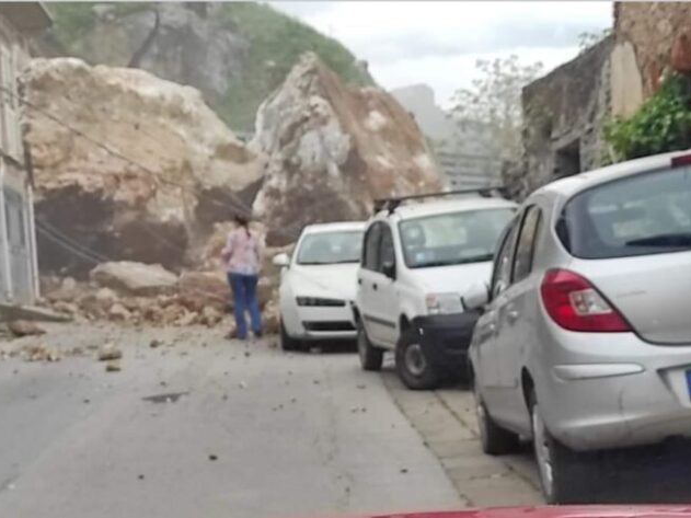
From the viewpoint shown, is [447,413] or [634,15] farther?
[634,15]

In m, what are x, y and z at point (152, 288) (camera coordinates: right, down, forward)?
(-4.27, 0.66, 33.07)

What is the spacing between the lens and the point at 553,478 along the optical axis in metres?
7.26

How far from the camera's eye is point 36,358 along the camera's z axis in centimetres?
1879

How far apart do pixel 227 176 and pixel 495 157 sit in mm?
11914

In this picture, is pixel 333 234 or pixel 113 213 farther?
pixel 113 213

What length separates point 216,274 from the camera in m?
32.1

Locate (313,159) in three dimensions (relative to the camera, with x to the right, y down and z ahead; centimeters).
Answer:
(-88, -275, 4112)

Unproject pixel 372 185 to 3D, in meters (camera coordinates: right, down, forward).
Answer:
(0.76, -2.03, 41.32)

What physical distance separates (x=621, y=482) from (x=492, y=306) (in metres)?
1.53

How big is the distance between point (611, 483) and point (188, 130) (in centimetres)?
3795

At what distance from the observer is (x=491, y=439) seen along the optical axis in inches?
374

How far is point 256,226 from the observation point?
39800 mm

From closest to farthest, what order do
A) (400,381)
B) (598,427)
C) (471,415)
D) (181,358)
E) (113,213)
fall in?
1. (598,427)
2. (471,415)
3. (400,381)
4. (181,358)
5. (113,213)

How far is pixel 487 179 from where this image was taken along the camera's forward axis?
173 ft

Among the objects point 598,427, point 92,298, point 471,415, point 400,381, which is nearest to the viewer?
point 598,427

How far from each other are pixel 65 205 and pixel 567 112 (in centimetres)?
2366

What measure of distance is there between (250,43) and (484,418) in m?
61.6

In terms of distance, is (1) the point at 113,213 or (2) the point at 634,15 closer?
(2) the point at 634,15

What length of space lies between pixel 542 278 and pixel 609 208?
18.3 inches

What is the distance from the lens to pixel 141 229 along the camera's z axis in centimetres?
4069

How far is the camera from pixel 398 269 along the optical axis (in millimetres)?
14292

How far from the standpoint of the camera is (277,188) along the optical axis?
41.8m
